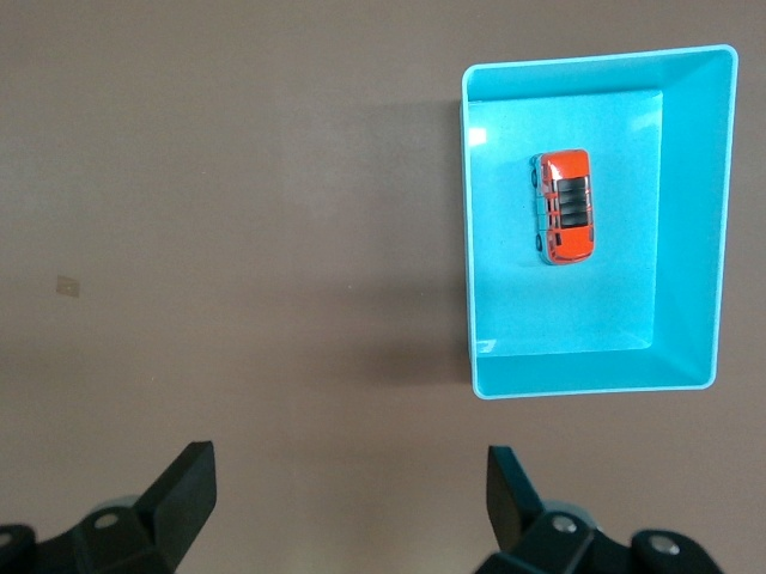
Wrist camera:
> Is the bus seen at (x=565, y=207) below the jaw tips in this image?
No
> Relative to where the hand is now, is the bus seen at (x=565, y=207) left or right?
Right
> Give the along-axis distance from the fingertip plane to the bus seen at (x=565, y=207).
13 in
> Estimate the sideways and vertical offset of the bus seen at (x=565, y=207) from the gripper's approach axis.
Right by 8 in and up by 4 in
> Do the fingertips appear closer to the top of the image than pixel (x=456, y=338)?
No
